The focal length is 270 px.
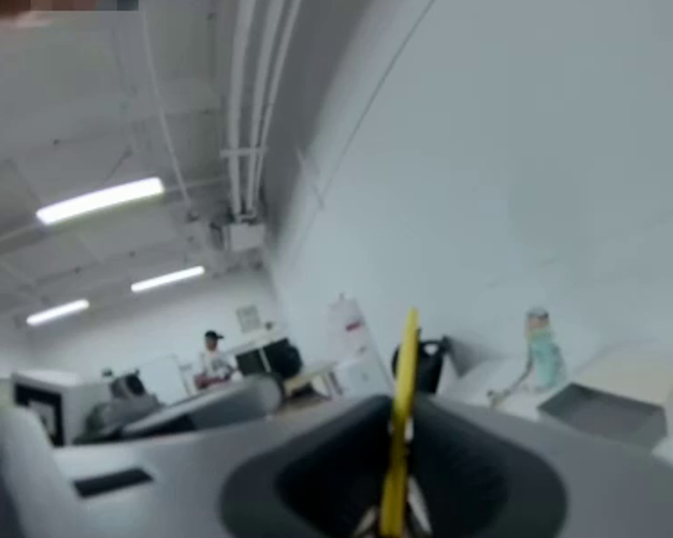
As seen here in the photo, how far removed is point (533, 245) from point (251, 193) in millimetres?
2908

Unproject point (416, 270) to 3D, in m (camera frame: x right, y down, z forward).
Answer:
(0.407, 0.010, 1.337)

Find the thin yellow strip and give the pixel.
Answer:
(402, 362)

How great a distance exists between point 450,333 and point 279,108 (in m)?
2.93

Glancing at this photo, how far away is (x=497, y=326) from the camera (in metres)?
0.93

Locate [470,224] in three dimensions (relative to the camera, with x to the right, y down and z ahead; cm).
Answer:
(50.5, -17.4, 93.4)

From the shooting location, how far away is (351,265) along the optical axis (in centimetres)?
205.8

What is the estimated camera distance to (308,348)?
15.579 feet

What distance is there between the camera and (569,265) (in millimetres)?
610

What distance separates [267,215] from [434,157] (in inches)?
153.28

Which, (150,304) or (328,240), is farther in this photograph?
(150,304)

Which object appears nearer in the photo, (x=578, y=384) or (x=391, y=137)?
(x=578, y=384)

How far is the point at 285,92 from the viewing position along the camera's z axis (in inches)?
99.82

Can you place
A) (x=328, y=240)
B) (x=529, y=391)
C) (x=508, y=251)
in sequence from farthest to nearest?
(x=328, y=240) > (x=508, y=251) > (x=529, y=391)

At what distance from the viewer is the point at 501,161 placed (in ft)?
2.42

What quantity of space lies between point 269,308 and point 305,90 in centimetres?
521.6

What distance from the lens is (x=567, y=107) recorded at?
0.49 metres

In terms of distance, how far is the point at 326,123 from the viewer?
1835 millimetres
